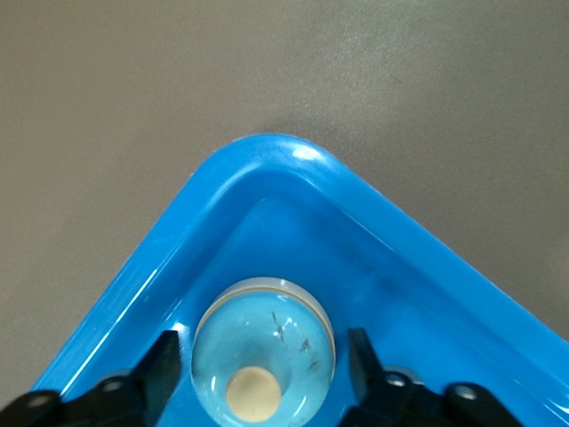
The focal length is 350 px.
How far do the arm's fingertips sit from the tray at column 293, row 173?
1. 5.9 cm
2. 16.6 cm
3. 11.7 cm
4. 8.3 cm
4. 8.3 cm
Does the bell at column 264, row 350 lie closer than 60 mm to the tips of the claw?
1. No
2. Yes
2. Yes
